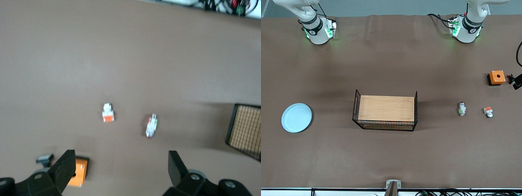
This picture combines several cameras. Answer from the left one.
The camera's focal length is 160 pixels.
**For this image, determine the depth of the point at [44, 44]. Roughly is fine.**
0.56 metres.

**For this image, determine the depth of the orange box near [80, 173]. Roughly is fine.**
0.53 metres.

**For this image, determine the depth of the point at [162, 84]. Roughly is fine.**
0.58 metres.

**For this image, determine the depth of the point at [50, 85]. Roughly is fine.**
0.57 metres.

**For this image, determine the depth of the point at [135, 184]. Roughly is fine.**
0.60 metres.

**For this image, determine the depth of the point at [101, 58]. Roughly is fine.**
0.57 metres.

